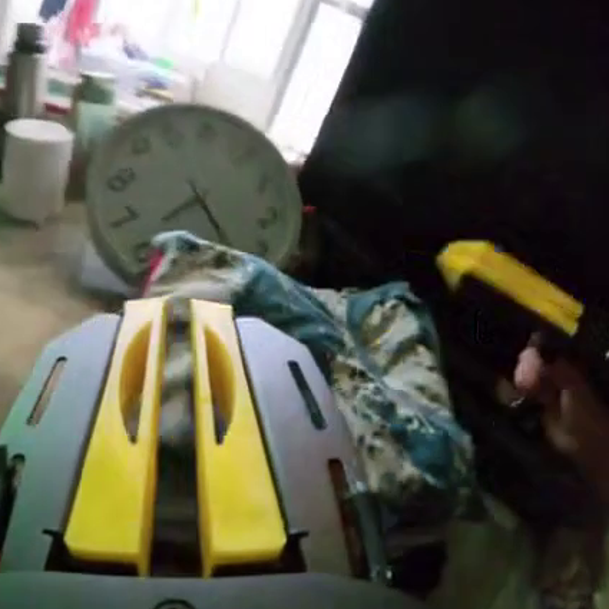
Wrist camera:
The surface at (96, 112) appears at a camera distance of 46.3 centimeters.
Measured point to point, the surface at (356, 596) and the surface at (287, 496) are 2.3 centimeters apart.
The straight-line distance between the surface at (168, 199) and the surface at (62, 422) is 41.1 centimeters.
Looking at the surface at (356, 596) and the surface at (224, 128), the camera sits closer to the surface at (356, 596).
Looking through the camera, the surface at (62, 422) is about 7.0 centimeters away.
The surface at (238, 224) lies at roughly 47.9 centimeters from the camera.
Measured from the camera, the surface at (287, 496) is 7.0 centimeters away.
From the lens, the surface at (168, 199) is about 43.8 centimeters away.
